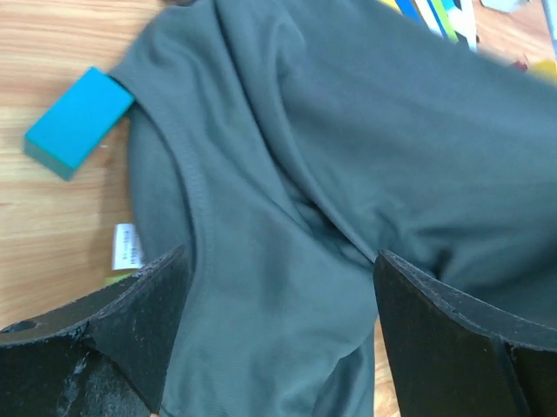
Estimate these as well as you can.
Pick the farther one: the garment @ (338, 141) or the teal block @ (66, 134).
the garment
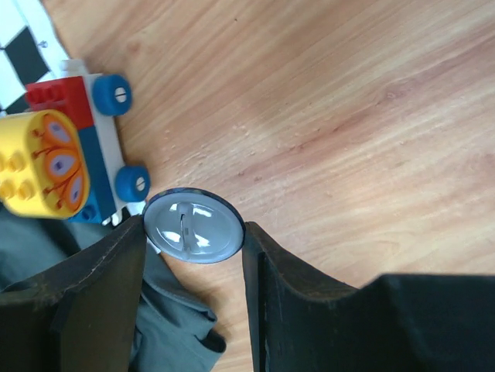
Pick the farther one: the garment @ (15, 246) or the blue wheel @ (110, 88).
the garment
